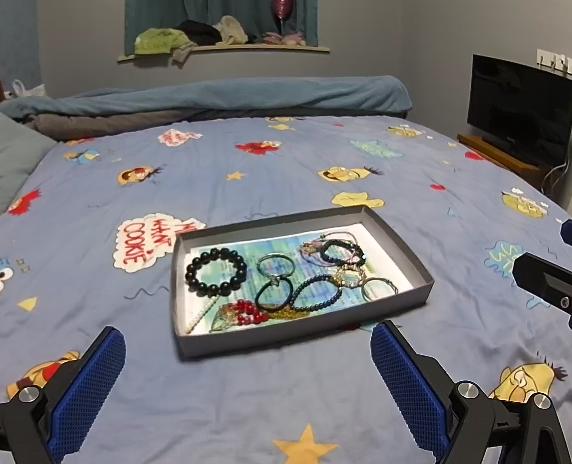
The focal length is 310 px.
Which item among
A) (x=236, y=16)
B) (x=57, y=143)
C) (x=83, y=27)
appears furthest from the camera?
(x=236, y=16)

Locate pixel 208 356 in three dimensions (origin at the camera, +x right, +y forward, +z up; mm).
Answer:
(-76, 285, -126)

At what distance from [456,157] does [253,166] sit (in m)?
0.630

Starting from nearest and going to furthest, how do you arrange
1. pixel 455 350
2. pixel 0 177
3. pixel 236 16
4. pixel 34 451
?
pixel 34 451 < pixel 455 350 < pixel 0 177 < pixel 236 16

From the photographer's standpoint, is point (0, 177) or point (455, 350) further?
point (0, 177)

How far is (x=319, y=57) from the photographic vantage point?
218.4 centimetres

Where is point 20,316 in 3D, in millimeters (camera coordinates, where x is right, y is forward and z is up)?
(-345, 280, -111)

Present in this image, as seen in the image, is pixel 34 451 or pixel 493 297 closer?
pixel 34 451

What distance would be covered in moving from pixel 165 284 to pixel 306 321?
189 millimetres

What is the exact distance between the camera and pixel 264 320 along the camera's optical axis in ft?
1.075

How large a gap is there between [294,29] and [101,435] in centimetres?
292.6

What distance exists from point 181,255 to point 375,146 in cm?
68.6

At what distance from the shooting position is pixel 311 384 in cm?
26.0

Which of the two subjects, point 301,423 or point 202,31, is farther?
point 202,31

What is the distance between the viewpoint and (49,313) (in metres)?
0.295

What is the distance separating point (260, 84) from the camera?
46.14 inches

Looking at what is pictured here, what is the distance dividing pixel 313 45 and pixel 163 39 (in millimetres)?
1147

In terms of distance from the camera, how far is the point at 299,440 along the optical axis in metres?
0.211

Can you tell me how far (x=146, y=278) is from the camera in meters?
0.373

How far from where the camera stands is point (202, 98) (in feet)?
3.599

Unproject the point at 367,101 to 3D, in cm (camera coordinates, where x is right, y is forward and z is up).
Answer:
(36.6, 123.0, 56.6)

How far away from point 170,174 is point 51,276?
0.387 m

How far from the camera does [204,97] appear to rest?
109.9 cm
